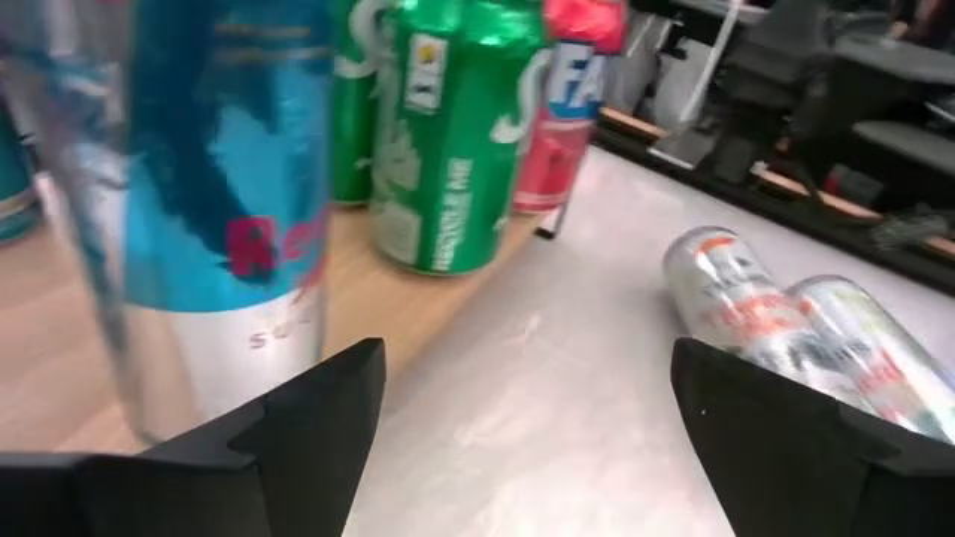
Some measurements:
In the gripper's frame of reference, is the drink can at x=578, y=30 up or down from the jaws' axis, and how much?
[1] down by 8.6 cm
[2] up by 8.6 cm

2

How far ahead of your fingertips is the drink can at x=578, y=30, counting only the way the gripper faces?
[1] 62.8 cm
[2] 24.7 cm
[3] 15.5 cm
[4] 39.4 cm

3

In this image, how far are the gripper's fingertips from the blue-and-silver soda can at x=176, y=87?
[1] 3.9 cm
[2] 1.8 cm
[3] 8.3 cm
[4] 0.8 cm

3

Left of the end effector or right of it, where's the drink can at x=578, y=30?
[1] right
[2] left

1

